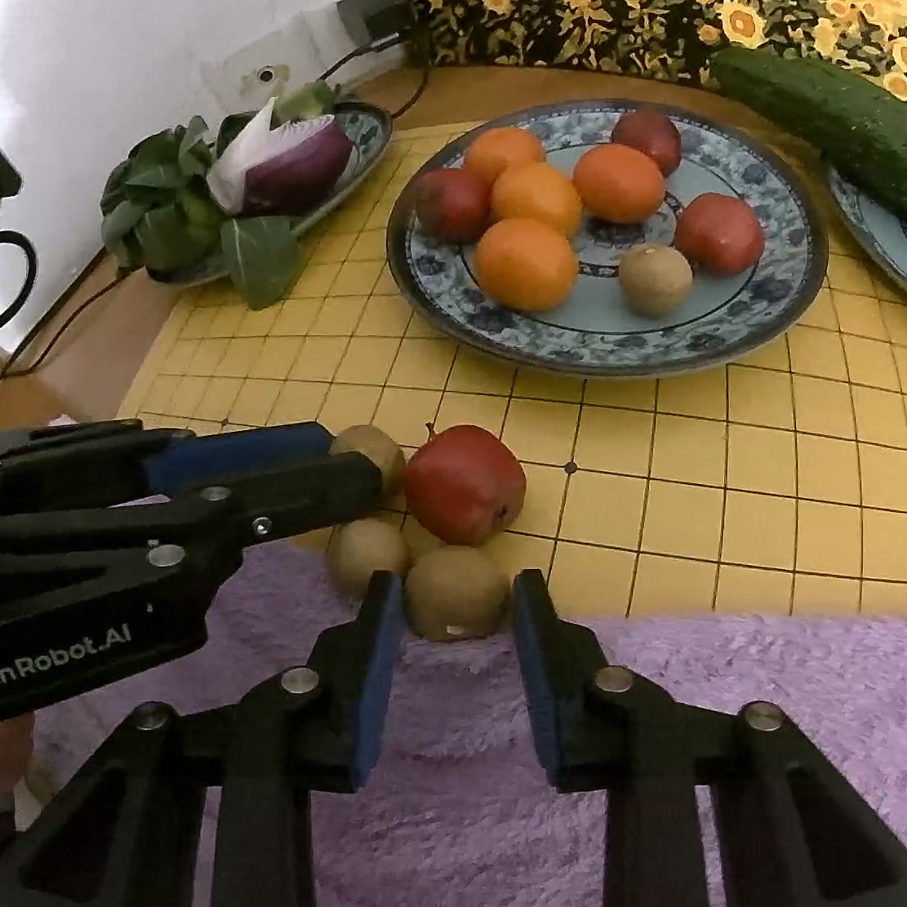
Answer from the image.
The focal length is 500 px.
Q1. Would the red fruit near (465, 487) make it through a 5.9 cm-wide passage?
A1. Yep.

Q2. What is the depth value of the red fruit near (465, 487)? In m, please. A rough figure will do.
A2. ~0.12 m.

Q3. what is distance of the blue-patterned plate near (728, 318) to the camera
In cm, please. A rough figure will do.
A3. ~14 cm.

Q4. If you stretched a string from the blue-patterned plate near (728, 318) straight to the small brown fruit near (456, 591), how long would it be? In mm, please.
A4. ~121 mm.

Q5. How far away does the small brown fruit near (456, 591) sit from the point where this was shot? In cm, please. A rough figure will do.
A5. ~12 cm.

